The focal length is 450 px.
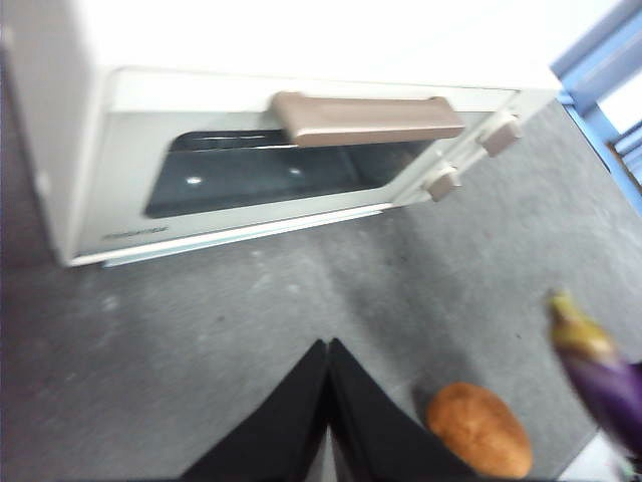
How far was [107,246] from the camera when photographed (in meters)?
0.300

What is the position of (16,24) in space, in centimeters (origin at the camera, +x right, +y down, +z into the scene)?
(-19.9, -13.9, 28.9)

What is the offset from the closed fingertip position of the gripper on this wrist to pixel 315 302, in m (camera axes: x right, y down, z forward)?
(-0.013, 0.025, 0.285)

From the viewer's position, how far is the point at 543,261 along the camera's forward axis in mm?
618

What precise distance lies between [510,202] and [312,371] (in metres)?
0.612

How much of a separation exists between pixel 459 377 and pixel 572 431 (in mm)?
156

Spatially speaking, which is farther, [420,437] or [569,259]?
[569,259]

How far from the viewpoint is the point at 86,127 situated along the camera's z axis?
0.636 ft

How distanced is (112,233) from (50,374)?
96mm

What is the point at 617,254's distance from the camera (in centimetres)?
73.3

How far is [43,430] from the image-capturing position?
10.64 inches

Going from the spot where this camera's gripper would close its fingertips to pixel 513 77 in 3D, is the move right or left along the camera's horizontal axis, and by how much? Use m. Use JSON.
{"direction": "right", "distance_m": 0.131}

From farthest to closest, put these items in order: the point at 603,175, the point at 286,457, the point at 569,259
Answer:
the point at 603,175 → the point at 569,259 → the point at 286,457

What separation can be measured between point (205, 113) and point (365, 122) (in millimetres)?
82

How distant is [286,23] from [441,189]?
0.887ft

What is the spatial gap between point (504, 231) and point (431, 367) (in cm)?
25.3

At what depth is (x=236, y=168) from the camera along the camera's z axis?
0.399 m

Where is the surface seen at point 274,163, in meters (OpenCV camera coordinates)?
(-0.051, -0.073, 0.425)

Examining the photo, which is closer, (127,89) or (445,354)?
(127,89)

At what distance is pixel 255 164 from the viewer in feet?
1.357

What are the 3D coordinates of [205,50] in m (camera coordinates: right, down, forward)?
(-0.050, -0.078, 0.186)

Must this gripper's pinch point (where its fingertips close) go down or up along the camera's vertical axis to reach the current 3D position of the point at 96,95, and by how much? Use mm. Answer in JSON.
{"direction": "up", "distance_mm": 87}

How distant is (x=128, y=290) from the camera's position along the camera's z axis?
1.095 ft

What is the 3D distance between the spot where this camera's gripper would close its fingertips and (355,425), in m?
0.045

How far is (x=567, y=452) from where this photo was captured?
0.473 m

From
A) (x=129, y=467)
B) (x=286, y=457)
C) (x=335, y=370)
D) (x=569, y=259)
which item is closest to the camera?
(x=286, y=457)

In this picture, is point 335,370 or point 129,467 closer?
point 335,370
